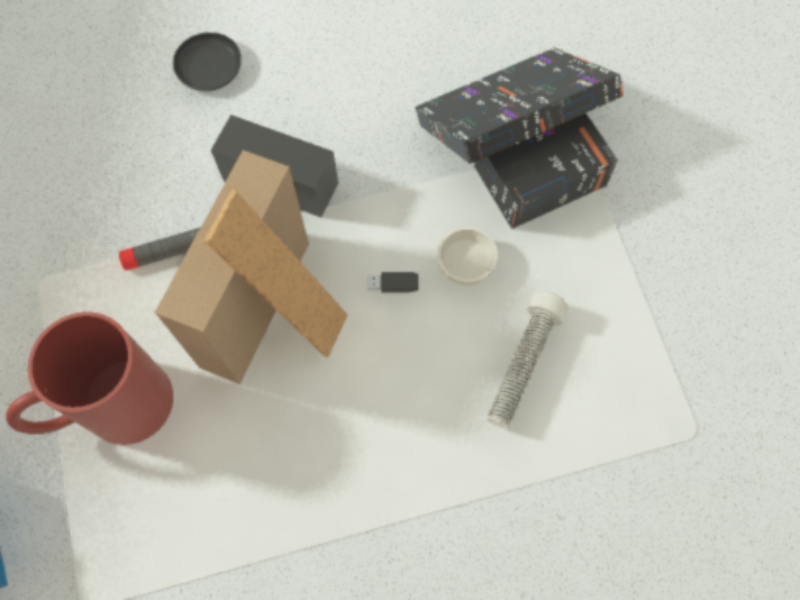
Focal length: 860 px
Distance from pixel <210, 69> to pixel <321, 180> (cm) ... 19.4
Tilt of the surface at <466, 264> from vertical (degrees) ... 90
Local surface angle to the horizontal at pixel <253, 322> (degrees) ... 90
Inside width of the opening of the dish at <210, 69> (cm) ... 6.2
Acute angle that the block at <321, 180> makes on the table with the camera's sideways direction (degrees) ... 23
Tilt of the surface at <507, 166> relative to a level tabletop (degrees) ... 1
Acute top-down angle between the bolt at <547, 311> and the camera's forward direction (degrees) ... 27
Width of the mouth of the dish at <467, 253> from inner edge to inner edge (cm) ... 4.6
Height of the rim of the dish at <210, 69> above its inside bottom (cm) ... 1.0
